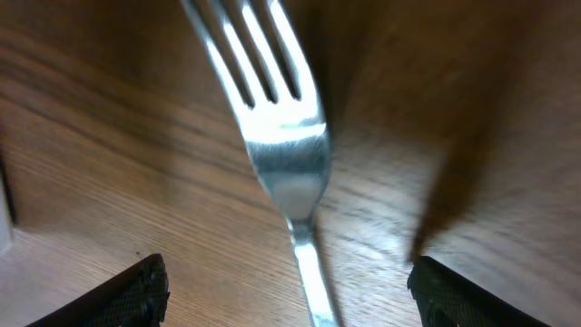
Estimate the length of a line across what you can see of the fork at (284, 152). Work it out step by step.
True span ≈ 2.6 cm
Edge pixels: (253, 165), (328, 135)
Apparent span = √((328 - 253)² + (165 - 135)²) = 81 px
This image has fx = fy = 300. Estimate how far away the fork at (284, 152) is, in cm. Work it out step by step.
Distance from the camera = focal length · true span / apparent span = 300 · 2.6 / 81 = 9.6 cm
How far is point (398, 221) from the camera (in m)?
0.096
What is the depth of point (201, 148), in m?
0.101
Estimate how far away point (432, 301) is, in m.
0.081
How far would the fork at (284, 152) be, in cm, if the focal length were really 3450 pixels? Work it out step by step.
Distance from the camera = focal length · true span / apparent span = 3450 · 2.6 / 81 = 110.7 cm
